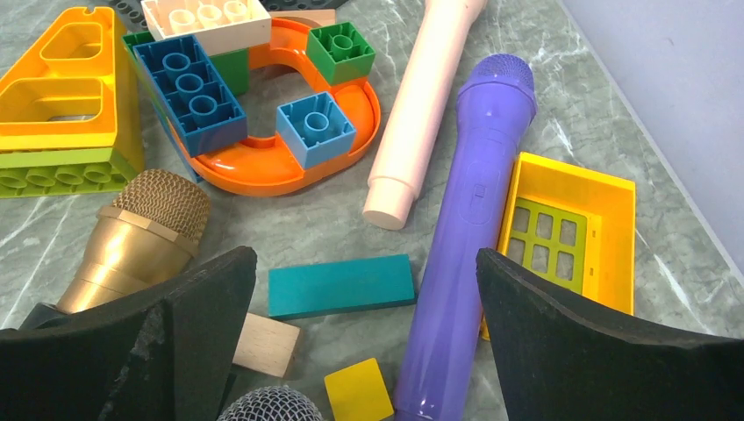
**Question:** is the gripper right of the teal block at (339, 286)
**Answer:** Yes

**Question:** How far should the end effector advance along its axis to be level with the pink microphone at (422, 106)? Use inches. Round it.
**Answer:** The pink microphone at (422, 106) is 4 in ahead.

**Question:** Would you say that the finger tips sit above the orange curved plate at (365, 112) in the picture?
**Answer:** No.

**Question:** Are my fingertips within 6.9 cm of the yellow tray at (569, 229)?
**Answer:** No

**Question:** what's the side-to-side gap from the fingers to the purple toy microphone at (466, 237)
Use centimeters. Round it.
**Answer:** It's 5 cm to the right.

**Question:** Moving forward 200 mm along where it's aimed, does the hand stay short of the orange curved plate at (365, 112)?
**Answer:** No

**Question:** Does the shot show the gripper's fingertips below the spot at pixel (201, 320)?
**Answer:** No.

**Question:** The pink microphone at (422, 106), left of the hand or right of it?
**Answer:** For the pink microphone at (422, 106), it's right.

